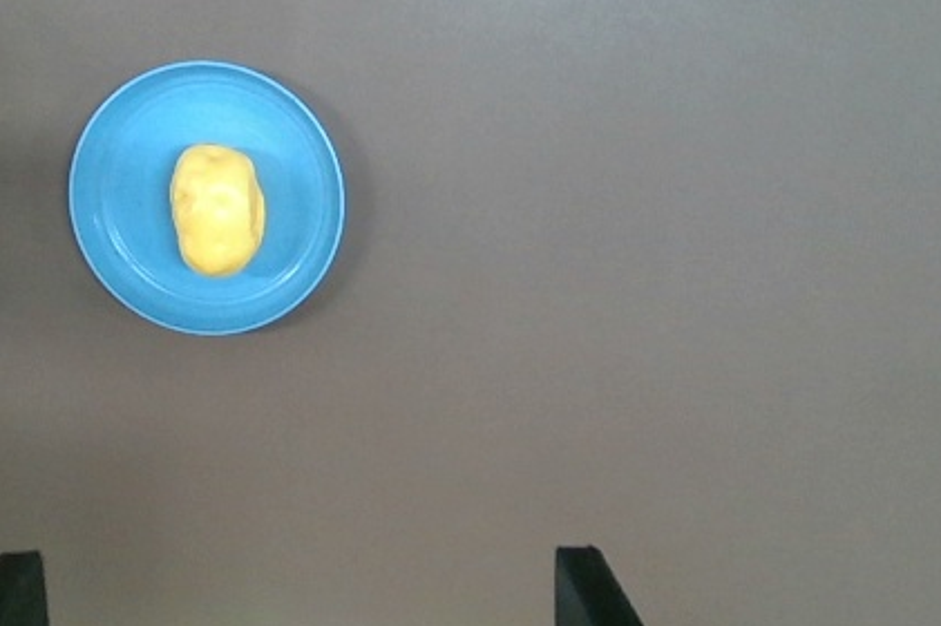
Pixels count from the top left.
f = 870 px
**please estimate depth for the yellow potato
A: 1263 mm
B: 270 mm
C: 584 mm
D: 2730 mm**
C

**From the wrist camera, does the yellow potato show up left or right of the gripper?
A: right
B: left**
B

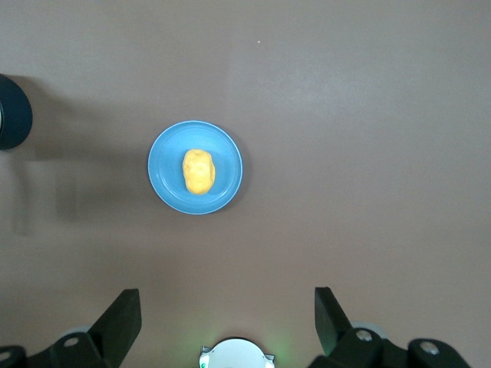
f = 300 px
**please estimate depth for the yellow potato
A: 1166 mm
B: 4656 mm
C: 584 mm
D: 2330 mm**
C

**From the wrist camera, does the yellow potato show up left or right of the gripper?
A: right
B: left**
B

